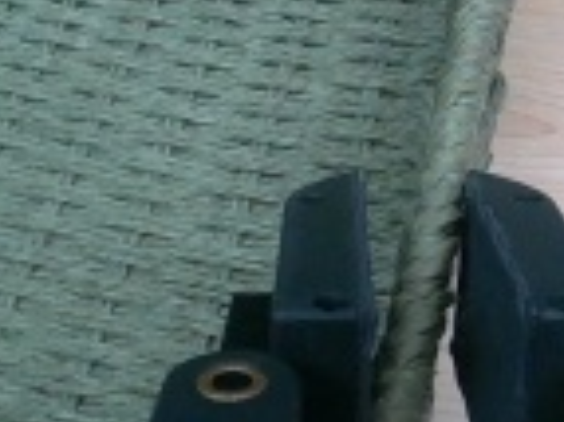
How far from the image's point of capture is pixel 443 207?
4.26 inches

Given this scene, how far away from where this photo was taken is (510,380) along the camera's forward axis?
0.262 feet

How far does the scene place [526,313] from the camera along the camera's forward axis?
7.7 cm

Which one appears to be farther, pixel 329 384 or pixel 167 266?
pixel 167 266

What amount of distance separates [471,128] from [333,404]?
2.33 inches

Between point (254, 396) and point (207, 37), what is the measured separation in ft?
0.706

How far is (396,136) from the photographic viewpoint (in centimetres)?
24.6

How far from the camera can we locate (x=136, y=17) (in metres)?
0.281

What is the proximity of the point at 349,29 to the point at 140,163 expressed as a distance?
7.9cm

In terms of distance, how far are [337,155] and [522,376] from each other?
170mm

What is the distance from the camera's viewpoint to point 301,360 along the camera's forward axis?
0.078 metres

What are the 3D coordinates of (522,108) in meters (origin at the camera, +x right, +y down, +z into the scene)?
(0.073, -0.031, 0.257)

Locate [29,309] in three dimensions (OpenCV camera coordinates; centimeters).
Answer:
(-6.5, 2.6, 22.5)

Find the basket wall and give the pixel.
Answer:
(455,37)

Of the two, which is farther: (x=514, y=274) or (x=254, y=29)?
(x=254, y=29)

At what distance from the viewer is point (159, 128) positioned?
255mm

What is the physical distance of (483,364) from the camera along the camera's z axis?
89 mm
